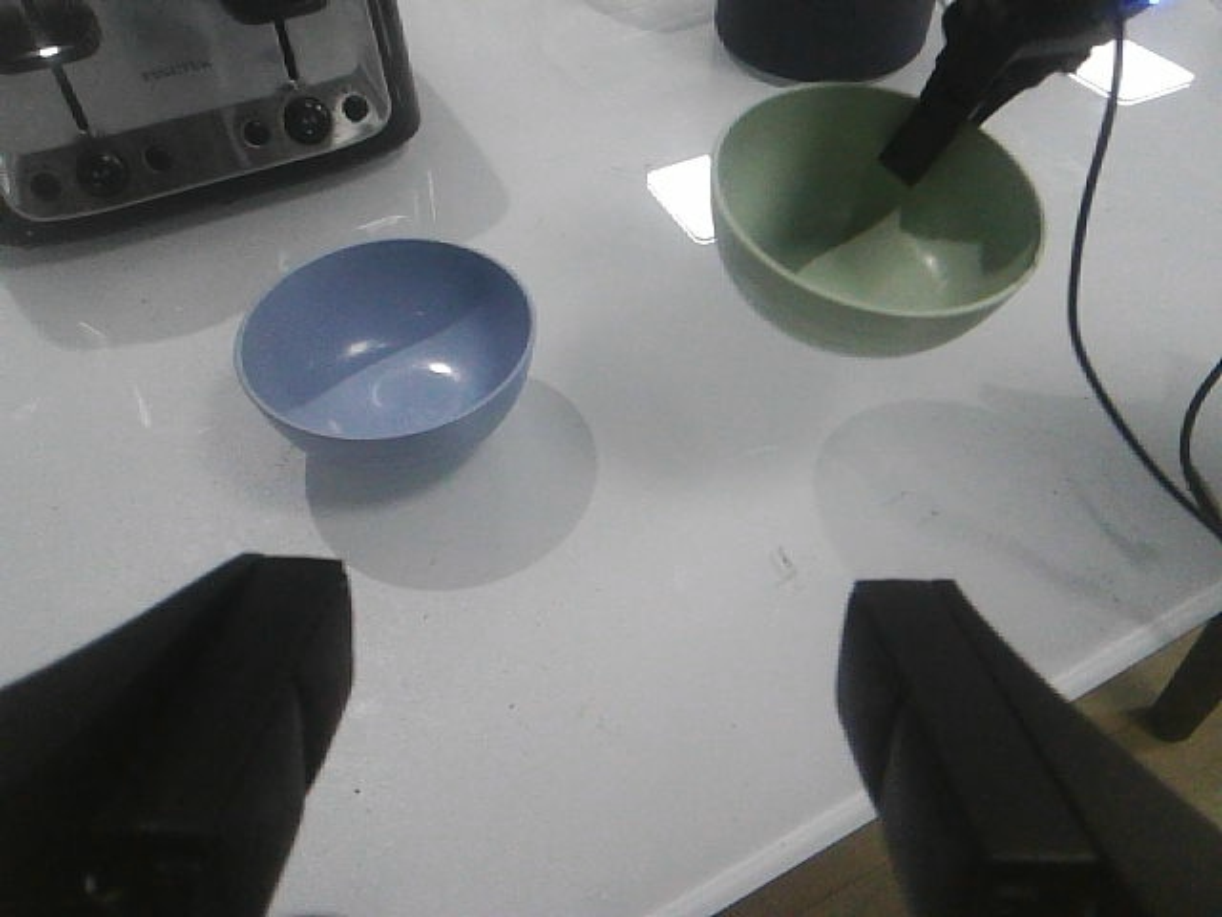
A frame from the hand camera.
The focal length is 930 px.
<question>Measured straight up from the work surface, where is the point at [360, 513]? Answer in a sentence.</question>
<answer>It's 0 cm up.</answer>
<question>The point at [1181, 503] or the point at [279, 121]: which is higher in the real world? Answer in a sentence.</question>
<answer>The point at [279, 121] is higher.</answer>
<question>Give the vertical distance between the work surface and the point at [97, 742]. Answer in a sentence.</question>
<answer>It's 28 cm up.</answer>
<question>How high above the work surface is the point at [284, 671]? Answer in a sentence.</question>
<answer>Its height is 27 cm.</answer>
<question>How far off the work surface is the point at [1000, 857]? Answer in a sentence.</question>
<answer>It's 28 cm up.</answer>
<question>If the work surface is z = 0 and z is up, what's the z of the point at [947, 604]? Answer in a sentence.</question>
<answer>Its height is 26 cm.</answer>
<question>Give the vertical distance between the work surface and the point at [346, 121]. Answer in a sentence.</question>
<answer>It's 4 cm up.</answer>
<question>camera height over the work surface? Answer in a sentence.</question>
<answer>It's 35 cm up.</answer>
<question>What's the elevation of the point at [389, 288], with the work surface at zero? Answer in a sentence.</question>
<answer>Its height is 4 cm.</answer>
